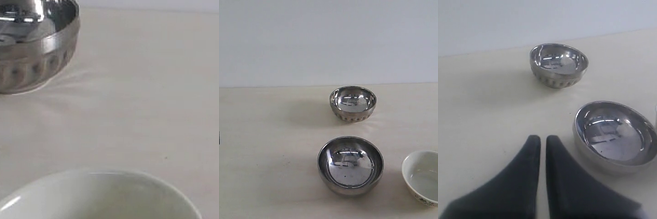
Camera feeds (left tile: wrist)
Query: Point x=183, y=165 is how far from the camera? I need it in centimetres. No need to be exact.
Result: 42
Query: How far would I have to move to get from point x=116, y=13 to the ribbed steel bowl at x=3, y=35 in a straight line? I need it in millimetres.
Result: 171
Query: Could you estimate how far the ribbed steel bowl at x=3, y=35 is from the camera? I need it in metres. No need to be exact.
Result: 0.56
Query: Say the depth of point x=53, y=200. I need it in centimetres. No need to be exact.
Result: 33
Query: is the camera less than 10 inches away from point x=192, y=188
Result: no
